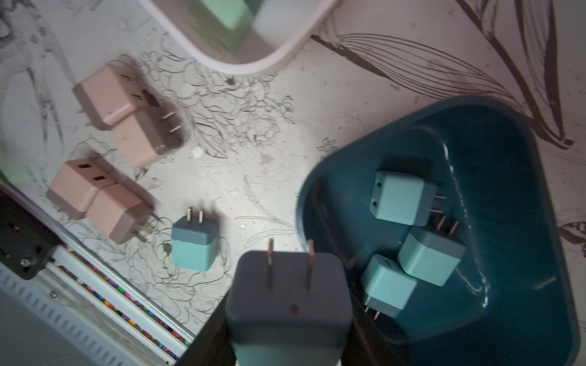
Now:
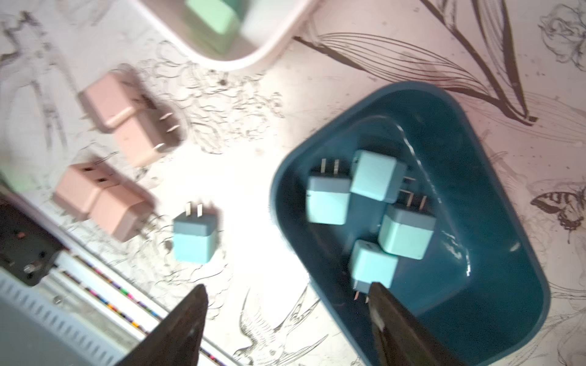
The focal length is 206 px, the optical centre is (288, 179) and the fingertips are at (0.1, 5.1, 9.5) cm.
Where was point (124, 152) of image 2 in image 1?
[122, 151]
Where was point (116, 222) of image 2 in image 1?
[113, 224]
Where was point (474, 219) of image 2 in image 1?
[504, 251]
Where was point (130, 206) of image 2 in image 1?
[128, 208]
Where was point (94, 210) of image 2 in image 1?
[91, 210]
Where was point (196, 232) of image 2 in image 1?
[196, 240]
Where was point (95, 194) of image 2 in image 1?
[92, 193]
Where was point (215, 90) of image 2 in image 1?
[221, 90]
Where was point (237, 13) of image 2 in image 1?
[249, 7]
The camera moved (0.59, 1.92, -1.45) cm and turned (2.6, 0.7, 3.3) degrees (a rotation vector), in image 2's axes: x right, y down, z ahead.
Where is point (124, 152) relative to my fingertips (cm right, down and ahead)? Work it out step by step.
Match in image 1: (122, 151)
Lens distortion: small
With the camera's turn undone = (122, 151) rotated by (-2.6, -0.7, -3.3) degrees = (117, 170)
Parallax in y = 170 - 152 = 18 px
Pixels from centre = 170 - 179 = -9 px
Depth = (focal length * move down - pixels from centre * move ahead) / parallax = (206 * 1.92 - (-9) * (-1.45)) / 18 = (395.52 - 13.05) / 18 = 382.47 / 18 = 21.2 cm
Right of the camera ~ -16.9 cm
Down from the camera ~ -2.6 cm
From the fingertips = (right, down, depth) - fingertips = (-16.9, -2.6, 21.2) - (0.1, 5.1, 9.5) = (-17.0, -7.7, 11.7) cm
If I closed now, would that point be between the fingertips? no
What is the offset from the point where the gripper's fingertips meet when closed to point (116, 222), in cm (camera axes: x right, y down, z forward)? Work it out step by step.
Match in image 1: (113, 224)
Lens distortion: small
With the camera's turn undone = (113, 224) rotated by (-2.6, -0.7, -3.3) degrees = (110, 245)
Parallax in y = 245 - 222 = 23 px
Pixels from centre = 245 - 179 = 66 px
Depth = (focal length * move down - pixels from centre * move ahead) / parallax = (206 * 1.92 - 66 * (-1.45)) / 23 = (395.52 - (-95.7)) / 23 = 491.22 / 23 = 21.4 cm
Right of the camera ~ -17.9 cm
Down from the camera ~ 4.1 cm
From the fingertips = (right, down, depth) - fingertips = (-17.9, 4.1, 21.4) - (0.1, 5.1, 9.5) = (-18.0, -1.0, 11.9) cm
If I closed now, would that point be between the fingertips? no
